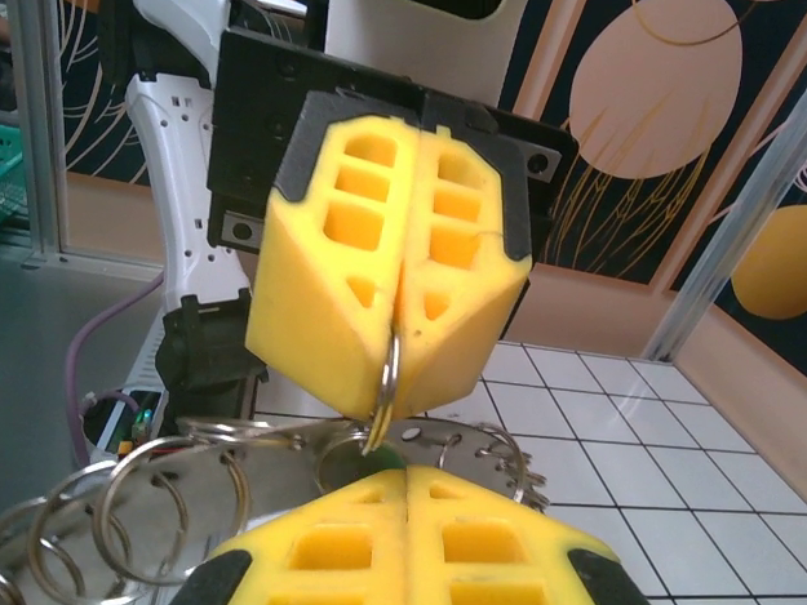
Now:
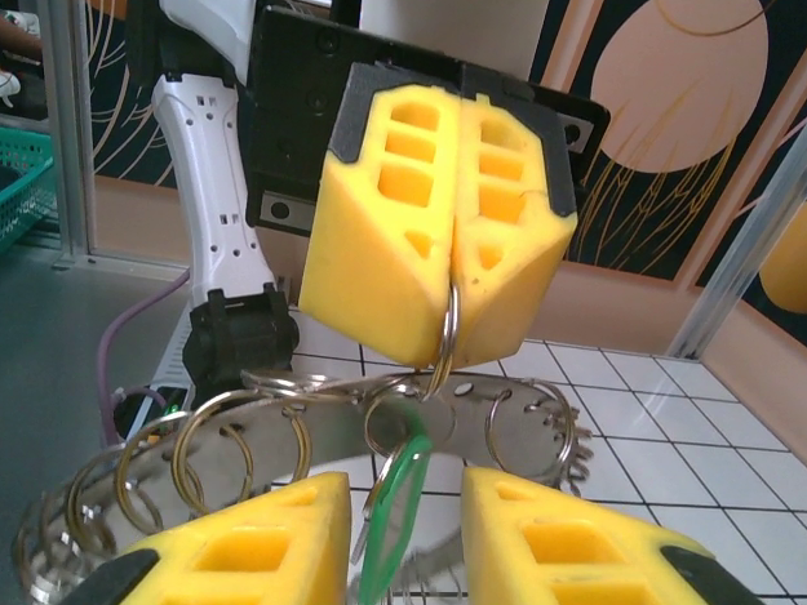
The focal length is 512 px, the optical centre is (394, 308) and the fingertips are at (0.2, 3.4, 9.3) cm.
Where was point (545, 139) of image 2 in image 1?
[505, 176]
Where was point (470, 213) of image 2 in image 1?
[419, 257]
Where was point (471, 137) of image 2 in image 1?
[428, 173]
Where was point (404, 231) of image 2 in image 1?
[347, 277]
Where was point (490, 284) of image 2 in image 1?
[432, 336]
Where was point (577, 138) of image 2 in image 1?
[545, 168]
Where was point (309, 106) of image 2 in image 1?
[269, 130]
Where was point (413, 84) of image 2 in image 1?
[371, 115]
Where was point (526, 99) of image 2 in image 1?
[488, 132]
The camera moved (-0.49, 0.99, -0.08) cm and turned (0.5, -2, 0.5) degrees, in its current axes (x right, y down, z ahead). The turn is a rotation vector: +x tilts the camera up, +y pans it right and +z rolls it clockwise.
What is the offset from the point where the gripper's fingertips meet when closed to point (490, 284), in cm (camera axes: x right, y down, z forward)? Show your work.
In image 1: (432, 336)
Lens distortion: small
Corrected for the turn = (432, 336) rotated by (-0.5, 2, -0.5) degrees = (450, 340)
Shift in y = 340 - 284 = 56 px
Pixels from centre = 340 - 308 = 32 px
Depth = (focal length * move down - pixels from centre * move ahead) / shift = (512 * 0.99 - 32 * (-0.08)) / 56 = (506.88 - (-2.56)) / 56 = 509.44 / 56 = 9.1 cm
Right of the camera = (x - centre x) * depth / focal length = (490 - 394) * 9.1 / 512 = 1.7 cm
Down from the camera = (y - centre y) * depth / focal length = (284 - 308) * 9.1 / 512 = -0.4 cm
From the fingertips = (right, down, depth) - fingertips = (1.7, -0.4, 9.1) - (0.2, 3.4, 9.3) = (1.5, -3.8, -0.2) cm
Between the fingers? no
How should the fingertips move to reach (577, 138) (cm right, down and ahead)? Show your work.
In image 1: (545, 168)
Lens distortion: small
Corrected for the turn = (545, 168) rotated by (-0.5, 2, -0.5) degrees = (563, 170)
Shift in y = 170 - 138 = 32 px
Pixels from centre = 170 - 308 = -138 px
Depth = (focal length * move down - pixels from centre * move ahead) / shift = (512 * 0.99 - (-138) * (-0.08)) / 32 = (506.88 - 11.04) / 32 = 495.84 / 32 = 15.5 cm
Right of the camera = (x - centre x) * depth / focal length = (577 - 394) * 15.5 / 512 = 5.5 cm
Down from the camera = (y - centre y) * depth / focal length = (138 - 308) * 15.5 / 512 = -5.1 cm
From the fingertips = (right, down, depth) - fingertips = (5.5, -5.1, 15.5) - (0.2, 3.4, 9.3) = (5.3, -8.5, 6.2) cm
Between the fingers? no
